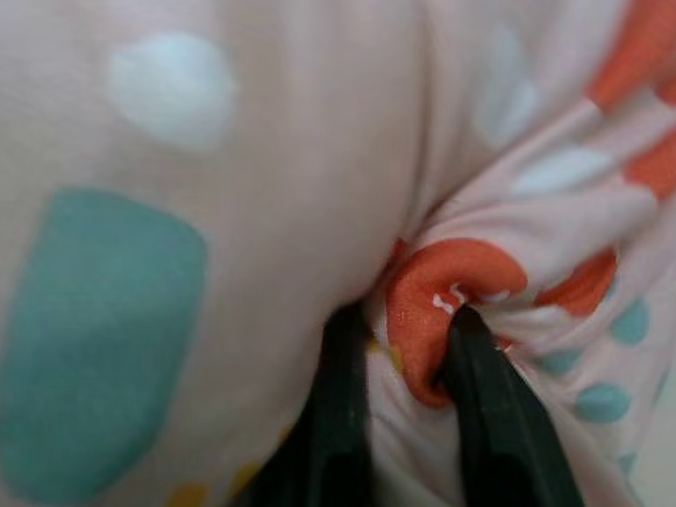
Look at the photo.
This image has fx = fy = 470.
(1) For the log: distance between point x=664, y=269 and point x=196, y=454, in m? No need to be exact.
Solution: 0.11 m
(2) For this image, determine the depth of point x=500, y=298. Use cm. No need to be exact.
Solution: 8 cm
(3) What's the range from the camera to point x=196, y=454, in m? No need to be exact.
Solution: 0.06 m
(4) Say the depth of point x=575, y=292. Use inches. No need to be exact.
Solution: 3 in
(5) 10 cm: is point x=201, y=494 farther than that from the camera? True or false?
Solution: False
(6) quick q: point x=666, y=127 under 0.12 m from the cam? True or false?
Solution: True
